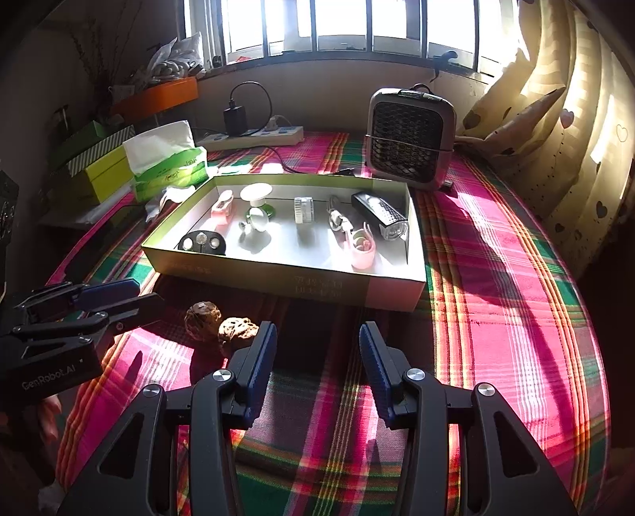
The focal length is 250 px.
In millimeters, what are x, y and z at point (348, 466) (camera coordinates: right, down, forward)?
(17, 115, 98)

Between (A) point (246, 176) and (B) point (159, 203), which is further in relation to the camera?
(B) point (159, 203)

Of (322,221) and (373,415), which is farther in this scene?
(322,221)

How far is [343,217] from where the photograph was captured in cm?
24.7

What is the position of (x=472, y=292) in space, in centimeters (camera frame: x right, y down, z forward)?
(13.6, 2.9, 18.2)

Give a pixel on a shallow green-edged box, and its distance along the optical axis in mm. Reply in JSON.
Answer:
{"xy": [277, 278], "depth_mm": 172}

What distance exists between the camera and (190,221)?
10.13 inches

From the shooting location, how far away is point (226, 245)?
236 mm

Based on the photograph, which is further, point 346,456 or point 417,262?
point 417,262

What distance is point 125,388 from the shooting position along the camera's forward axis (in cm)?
12.5

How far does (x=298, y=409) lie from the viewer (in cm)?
12.6

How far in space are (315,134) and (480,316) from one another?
52.6 cm

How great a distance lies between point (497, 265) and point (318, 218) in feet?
0.655

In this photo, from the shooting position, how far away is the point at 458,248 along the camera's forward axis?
0.222 m

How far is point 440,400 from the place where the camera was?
0.197 ft

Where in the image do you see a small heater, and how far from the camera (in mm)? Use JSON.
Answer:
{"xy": [411, 139], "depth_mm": 267}

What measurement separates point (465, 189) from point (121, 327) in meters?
0.434

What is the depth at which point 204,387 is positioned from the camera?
2.68 inches

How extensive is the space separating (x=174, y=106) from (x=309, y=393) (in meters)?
0.731
